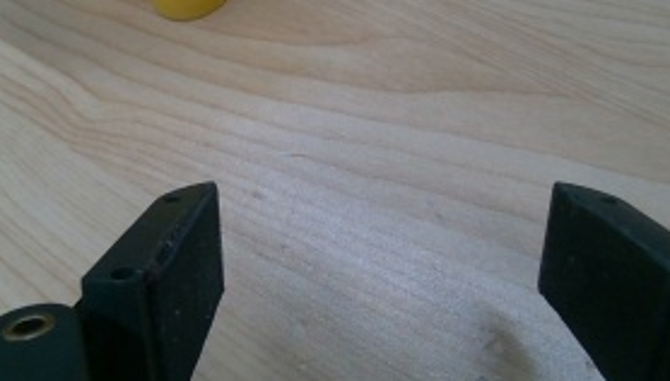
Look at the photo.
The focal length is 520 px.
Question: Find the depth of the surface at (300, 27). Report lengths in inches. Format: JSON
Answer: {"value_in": 6.8}

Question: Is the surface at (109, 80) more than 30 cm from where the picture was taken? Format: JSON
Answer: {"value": false}

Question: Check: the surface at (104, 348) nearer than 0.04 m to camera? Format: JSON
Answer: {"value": false}

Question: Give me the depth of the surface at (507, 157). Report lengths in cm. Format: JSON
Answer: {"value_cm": 14.0}

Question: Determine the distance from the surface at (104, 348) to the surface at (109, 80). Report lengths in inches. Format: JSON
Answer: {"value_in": 4.6}

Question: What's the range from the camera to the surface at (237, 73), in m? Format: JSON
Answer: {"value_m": 0.163}

